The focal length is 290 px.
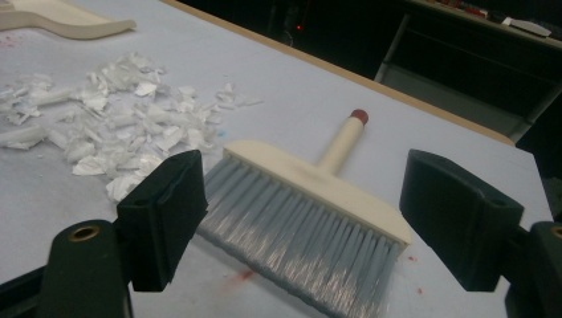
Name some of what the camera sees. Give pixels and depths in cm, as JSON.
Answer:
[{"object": "brush", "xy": [312, 212], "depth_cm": 21.6}]

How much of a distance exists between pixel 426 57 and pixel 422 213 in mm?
1744

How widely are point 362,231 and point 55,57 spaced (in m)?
0.388

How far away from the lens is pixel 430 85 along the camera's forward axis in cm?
161.5

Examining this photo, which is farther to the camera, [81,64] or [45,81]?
[81,64]

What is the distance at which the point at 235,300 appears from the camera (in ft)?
0.555

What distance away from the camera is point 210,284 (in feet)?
0.567

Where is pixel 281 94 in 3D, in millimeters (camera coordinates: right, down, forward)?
(2, -85, 384)

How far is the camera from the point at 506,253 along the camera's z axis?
0.067 meters

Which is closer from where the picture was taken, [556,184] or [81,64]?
[81,64]

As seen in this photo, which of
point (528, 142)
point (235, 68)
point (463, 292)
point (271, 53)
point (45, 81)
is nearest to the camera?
point (463, 292)

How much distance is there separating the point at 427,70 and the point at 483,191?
5.806 ft

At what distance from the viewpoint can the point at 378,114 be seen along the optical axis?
1.311ft

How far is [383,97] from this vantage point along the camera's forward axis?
450mm

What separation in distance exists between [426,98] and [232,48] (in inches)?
59.54

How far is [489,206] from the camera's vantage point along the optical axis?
66mm

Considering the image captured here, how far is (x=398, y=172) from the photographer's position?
11.90 inches

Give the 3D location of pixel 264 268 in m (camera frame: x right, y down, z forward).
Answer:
(-0.010, 0.068, 0.179)
